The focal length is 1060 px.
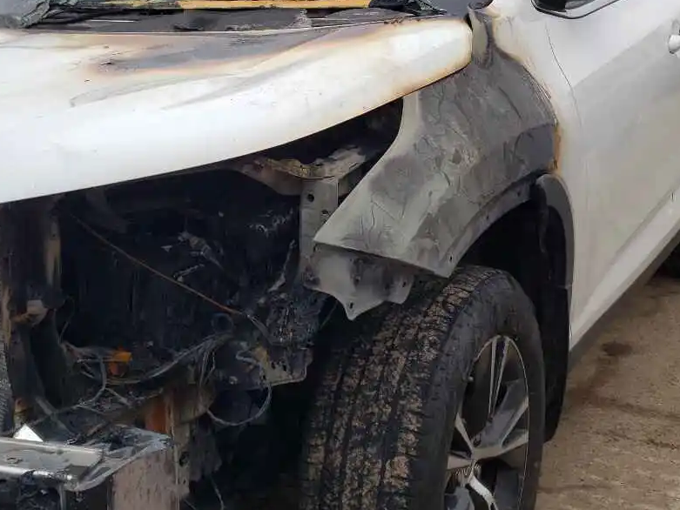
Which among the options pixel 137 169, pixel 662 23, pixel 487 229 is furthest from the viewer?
pixel 662 23

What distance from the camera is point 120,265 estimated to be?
2.08 m

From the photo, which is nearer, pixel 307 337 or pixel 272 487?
pixel 307 337

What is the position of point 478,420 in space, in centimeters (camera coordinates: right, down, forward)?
(31, 37, 242)

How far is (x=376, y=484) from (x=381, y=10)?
1.15 meters

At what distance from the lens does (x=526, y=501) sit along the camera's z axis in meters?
2.68

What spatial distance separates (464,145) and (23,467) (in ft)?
3.70

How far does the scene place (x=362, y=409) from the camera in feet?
6.94

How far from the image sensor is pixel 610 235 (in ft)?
10.3

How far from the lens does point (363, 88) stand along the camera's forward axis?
2.07 meters

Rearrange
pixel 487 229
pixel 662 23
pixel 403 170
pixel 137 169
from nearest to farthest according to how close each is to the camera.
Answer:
pixel 137 169
pixel 403 170
pixel 487 229
pixel 662 23

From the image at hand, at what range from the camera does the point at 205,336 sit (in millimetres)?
2035

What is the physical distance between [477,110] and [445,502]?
85cm

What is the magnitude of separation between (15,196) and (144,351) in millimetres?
456

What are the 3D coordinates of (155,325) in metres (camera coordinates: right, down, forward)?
(-0.37, 0.14, 2.07)

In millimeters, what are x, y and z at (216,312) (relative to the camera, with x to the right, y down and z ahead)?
(-242, 113, 2050)

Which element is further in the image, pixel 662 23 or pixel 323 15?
pixel 662 23

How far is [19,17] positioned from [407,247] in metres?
1.63

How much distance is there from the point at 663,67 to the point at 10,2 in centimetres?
203

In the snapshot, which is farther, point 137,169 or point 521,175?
point 521,175

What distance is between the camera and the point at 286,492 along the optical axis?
9.75 ft

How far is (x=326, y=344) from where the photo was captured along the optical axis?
7.29 feet

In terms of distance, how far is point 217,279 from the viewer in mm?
2077
